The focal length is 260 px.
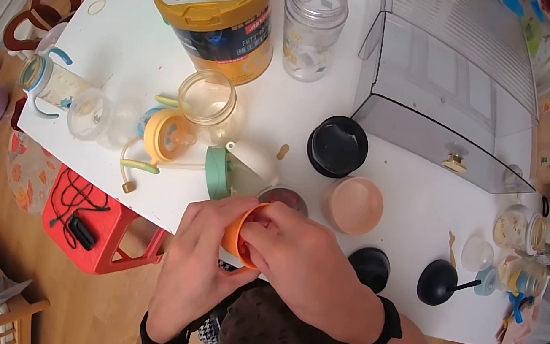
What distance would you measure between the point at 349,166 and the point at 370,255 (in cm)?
12.8

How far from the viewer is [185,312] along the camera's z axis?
208 mm

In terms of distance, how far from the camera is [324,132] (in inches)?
13.57

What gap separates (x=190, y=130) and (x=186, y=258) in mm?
167

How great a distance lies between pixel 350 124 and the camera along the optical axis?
323 mm

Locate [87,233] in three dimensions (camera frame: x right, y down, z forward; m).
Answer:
(-0.508, 0.179, 0.561)

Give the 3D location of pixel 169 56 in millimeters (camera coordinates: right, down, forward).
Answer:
(-164, -188, 360)

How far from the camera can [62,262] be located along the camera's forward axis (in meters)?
0.976

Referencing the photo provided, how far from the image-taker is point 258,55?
31.2 cm

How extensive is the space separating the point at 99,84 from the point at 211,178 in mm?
283

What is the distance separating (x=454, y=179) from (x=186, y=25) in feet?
1.416

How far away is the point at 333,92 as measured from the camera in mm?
364

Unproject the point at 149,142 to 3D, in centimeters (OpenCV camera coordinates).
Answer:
(-15.1, -3.6, 28.4)

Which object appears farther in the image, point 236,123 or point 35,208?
point 35,208

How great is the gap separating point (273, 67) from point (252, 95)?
0.056m

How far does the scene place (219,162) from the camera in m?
0.283

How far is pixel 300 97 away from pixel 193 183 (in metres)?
0.195

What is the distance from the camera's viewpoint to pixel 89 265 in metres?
0.571

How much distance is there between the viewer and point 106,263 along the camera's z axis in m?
0.603
